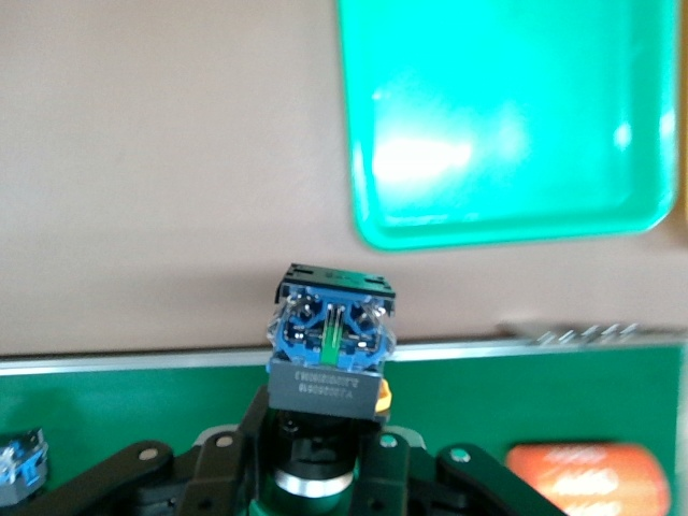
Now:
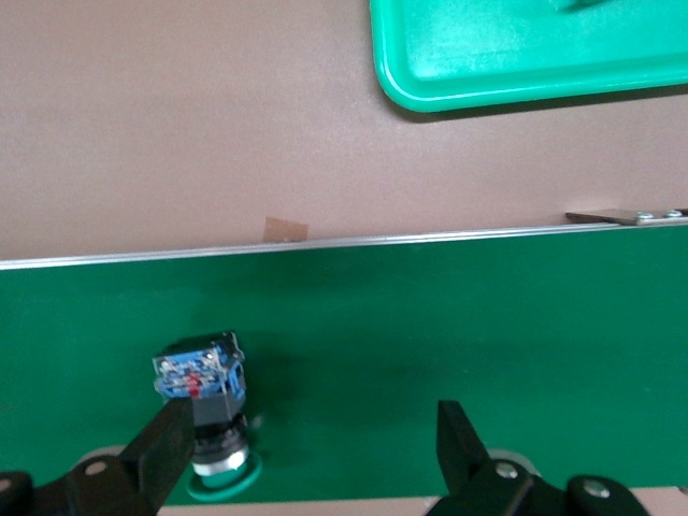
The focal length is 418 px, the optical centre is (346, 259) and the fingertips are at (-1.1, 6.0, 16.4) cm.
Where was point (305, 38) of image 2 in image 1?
[300, 191]
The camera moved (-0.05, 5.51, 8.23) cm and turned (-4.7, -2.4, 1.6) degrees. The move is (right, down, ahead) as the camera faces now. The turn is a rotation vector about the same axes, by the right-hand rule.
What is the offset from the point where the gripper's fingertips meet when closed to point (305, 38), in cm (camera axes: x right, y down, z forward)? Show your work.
Match in image 1: (300, 191)
Lens distortion: small
Without the rotation = (300, 191) rotated by (4.7, 2.4, -1.6) degrees = (315, 157)
Shift in y = 157 - 38 = 119 px
Pixels from centre = 157 - 259 = -102 px
Depth = (focal length * move down - pixels from centre * move ahead) / shift = (418 * 5.51 - (-102) * 8.23) / 119 = (2303.18 - (-839.46)) / 119 = 3142.64 / 119 = 26.4 cm
Right of the camera ~ -2.6 cm
Down from the camera ~ -14.2 cm
Offset = (right, down, depth) - fingertips = (-2.6, -14.2, 26.4) - (-1.1, 6.0, 16.4) = (-1.5, -20.2, 10.0) cm
Is that point where the fingertips would close? no
